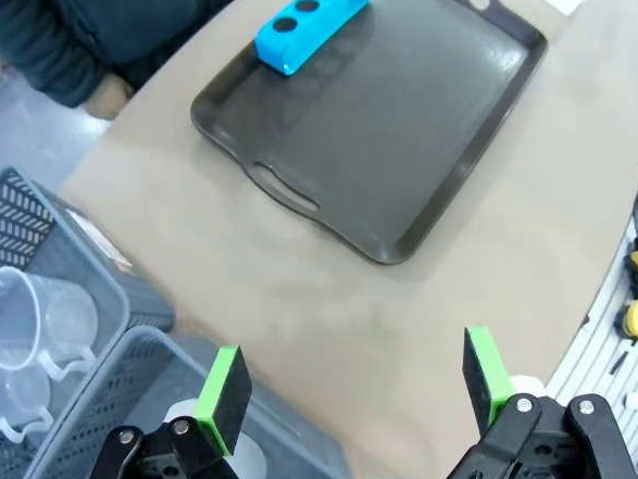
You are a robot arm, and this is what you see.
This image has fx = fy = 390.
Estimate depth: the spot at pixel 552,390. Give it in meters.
0.492 m
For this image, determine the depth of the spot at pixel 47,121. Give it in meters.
1.476 m
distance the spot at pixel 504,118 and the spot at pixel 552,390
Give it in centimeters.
40.2 cm
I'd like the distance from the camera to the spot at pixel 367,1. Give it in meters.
0.445 m
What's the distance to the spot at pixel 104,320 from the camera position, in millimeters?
384 mm
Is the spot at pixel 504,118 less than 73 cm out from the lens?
Yes
